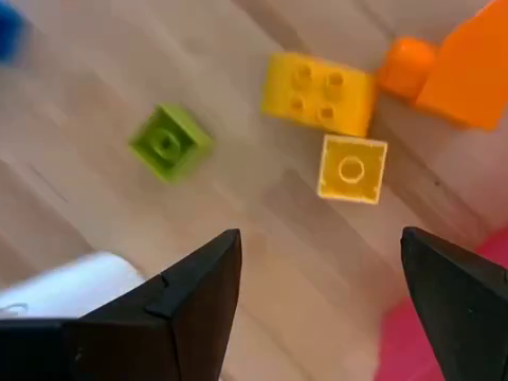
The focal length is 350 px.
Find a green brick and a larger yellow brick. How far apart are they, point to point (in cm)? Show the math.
Green brick: pixel (170, 140), depth ≈ 19.0 cm
Larger yellow brick: pixel (314, 94), depth ≈ 17.5 cm
Difference in the image plane ≈ 8.1 cm
Depth difference = 19.0 - 17.5 = 1.5 cm
Straight-line distance = sqrt(difference in the image plane^2 + depth difference^2) = sqrt(8.1^2 + 1.5^2) = 8.2 cm
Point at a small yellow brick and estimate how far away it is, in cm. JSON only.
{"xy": [352, 168], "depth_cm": 17.8}
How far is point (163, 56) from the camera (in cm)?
20.0
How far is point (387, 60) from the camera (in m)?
0.17
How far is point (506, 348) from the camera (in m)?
0.06
